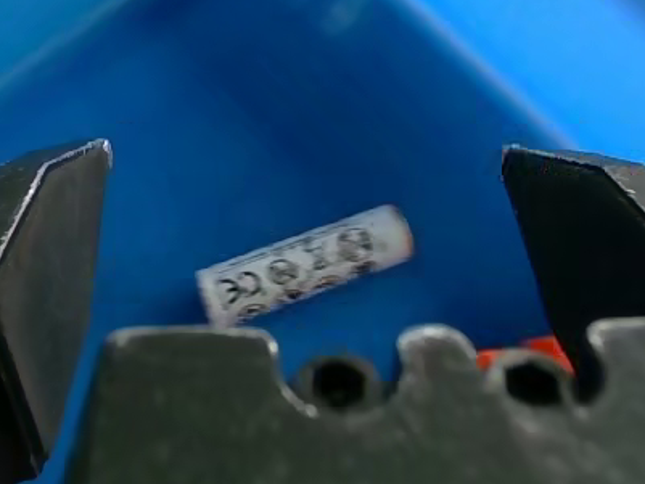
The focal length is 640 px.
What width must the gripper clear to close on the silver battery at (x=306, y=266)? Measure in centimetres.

1.6 centimetres.

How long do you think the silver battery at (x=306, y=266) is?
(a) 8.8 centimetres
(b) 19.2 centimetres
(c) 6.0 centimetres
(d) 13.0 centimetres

(c) 6.0 centimetres

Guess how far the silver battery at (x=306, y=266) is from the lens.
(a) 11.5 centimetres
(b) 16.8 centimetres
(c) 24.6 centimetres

(b) 16.8 centimetres

